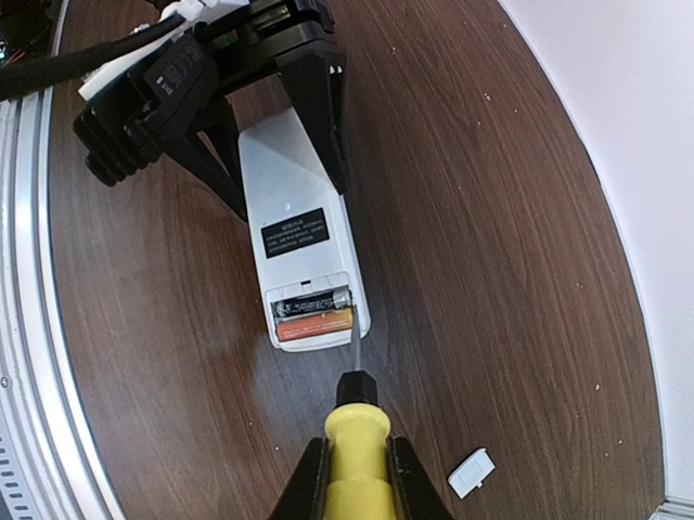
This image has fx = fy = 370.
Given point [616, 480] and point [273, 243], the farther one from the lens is point [616, 480].
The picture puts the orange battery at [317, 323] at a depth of 18 cm.
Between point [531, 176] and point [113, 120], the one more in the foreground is point [113, 120].
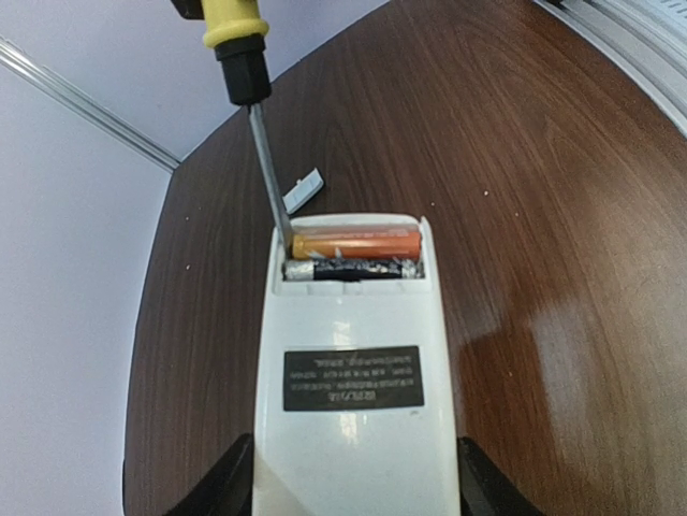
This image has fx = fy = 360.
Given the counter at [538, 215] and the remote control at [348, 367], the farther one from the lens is the counter.
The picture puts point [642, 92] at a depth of 19 cm.
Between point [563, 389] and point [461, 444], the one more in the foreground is point [461, 444].
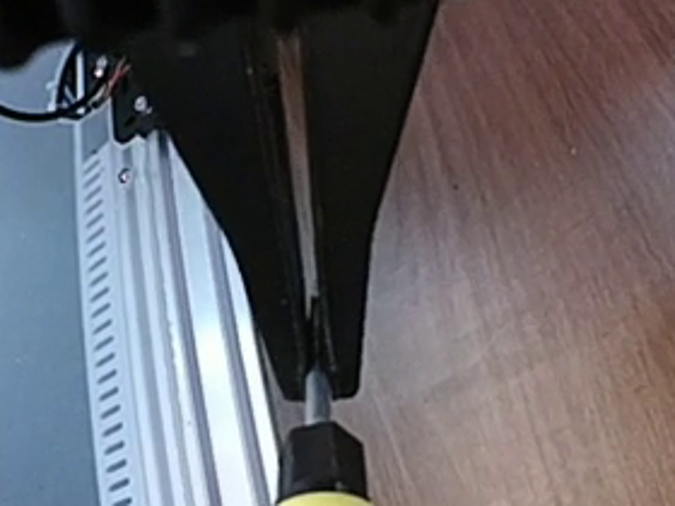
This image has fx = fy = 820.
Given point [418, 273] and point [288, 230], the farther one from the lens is point [418, 273].
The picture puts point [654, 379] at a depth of 28 cm.
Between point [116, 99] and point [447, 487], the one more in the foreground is point [447, 487].
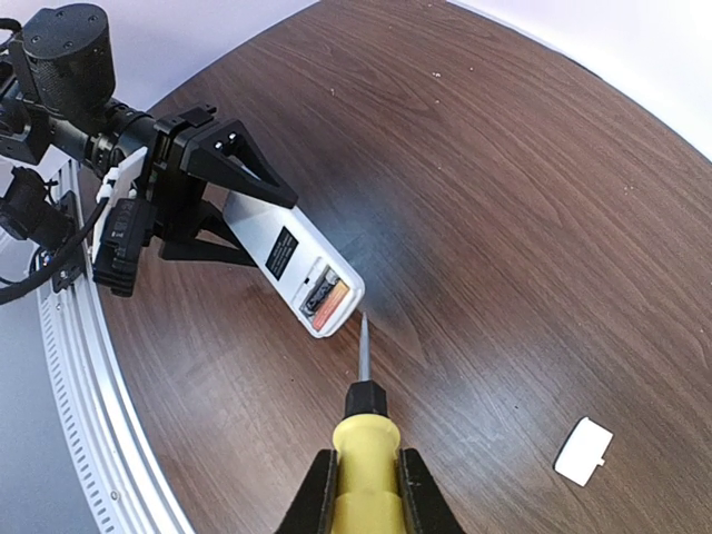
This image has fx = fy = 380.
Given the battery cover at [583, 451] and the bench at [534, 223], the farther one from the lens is the bench.
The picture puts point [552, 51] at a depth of 44 cm.
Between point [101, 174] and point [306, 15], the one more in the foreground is point [101, 174].
